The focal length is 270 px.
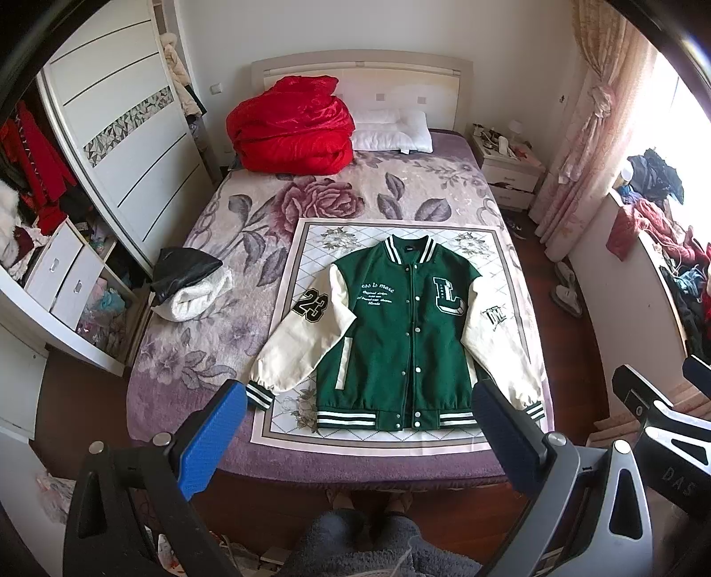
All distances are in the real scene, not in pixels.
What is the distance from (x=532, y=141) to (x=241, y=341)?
7.876 ft

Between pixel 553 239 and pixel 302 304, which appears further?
pixel 553 239

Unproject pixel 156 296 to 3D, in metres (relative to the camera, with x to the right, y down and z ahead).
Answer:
(-0.657, -0.014, 0.702)

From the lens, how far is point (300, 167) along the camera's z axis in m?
1.223

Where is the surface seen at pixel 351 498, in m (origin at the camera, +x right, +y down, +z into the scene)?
(-0.031, 0.835, 0.921)

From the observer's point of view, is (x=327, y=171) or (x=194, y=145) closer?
(x=327, y=171)

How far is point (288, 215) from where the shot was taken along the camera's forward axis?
3.688 ft

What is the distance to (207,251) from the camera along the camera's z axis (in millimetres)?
1019

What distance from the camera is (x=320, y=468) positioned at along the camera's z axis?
61.3 centimetres

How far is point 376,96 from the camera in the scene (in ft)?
4.660

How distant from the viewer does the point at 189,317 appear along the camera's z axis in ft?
2.662

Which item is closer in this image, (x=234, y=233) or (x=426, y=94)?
(x=234, y=233)

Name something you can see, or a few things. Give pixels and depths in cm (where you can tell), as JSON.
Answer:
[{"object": "wardrobe", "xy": [119, 147]}, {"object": "green varsity jacket", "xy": [400, 337], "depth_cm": 81.7}, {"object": "white pillow", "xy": [393, 129], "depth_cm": 142.2}, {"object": "white patterned cloth", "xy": [319, 249], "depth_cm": 101.1}, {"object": "nightstand", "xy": [507, 171], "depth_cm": 153.2}, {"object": "bed", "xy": [356, 462], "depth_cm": 62.5}]

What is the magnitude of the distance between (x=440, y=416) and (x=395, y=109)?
1787 millimetres

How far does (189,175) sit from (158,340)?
1.413 m

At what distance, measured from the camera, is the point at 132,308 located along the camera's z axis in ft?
4.244

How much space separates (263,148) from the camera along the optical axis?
111.2 cm

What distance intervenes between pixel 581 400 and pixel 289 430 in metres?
1.508
